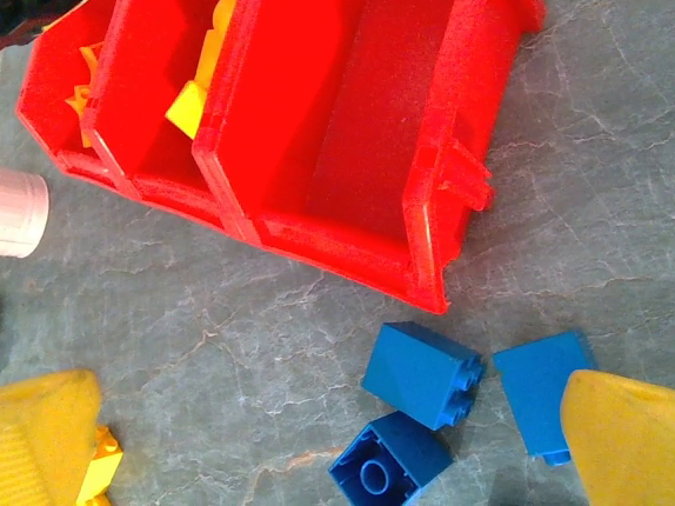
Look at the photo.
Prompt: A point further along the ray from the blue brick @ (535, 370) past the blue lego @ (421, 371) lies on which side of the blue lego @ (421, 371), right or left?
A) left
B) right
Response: A

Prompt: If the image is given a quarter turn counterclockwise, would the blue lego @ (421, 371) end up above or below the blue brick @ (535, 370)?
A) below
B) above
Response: A

